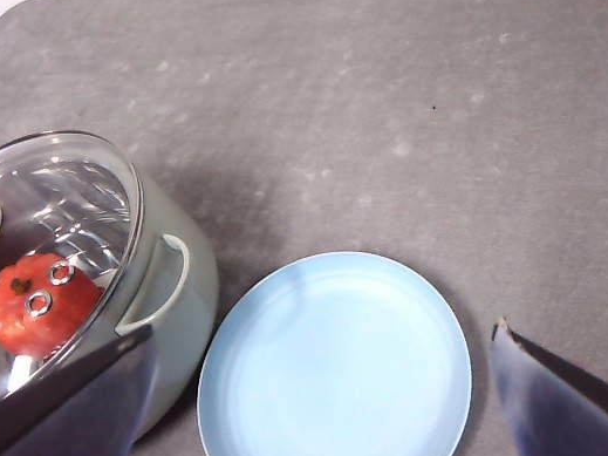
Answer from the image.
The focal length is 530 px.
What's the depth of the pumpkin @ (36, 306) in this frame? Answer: 38.8 cm
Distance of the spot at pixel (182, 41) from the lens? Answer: 71.9 cm
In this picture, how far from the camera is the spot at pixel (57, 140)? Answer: 43.7 cm
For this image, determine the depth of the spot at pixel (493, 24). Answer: 54.5 cm
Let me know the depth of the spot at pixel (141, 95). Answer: 67.9 cm
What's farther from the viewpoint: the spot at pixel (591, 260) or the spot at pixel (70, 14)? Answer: The spot at pixel (70, 14)
